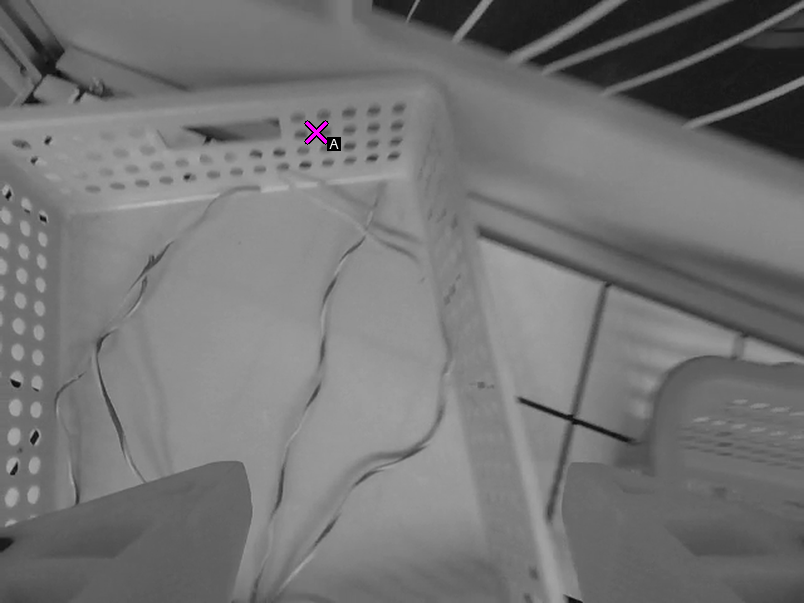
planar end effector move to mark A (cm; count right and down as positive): -5, -3
